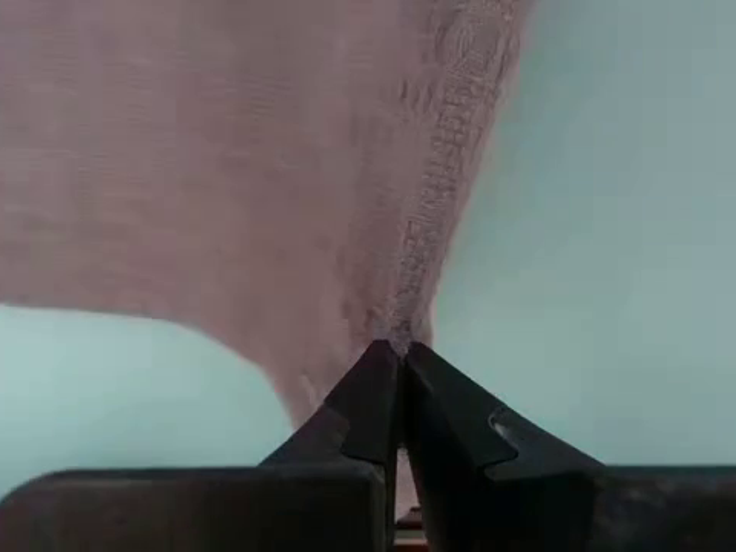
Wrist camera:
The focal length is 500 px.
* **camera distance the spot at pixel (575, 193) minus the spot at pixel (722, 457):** -60 millimeters.
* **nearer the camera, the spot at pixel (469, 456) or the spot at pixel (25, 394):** The spot at pixel (469, 456).
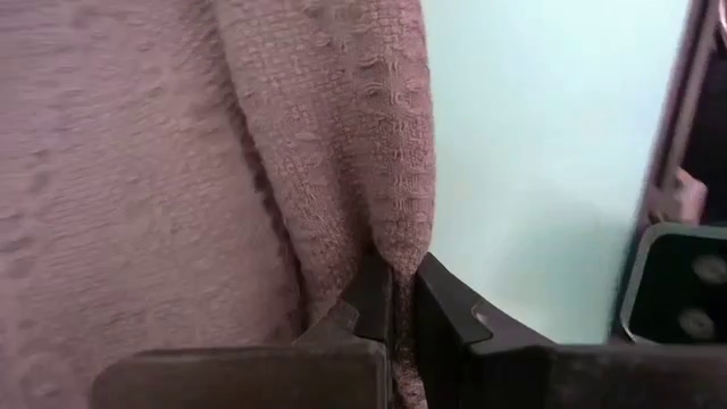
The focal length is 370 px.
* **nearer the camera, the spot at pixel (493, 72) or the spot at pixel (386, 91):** The spot at pixel (386, 91).
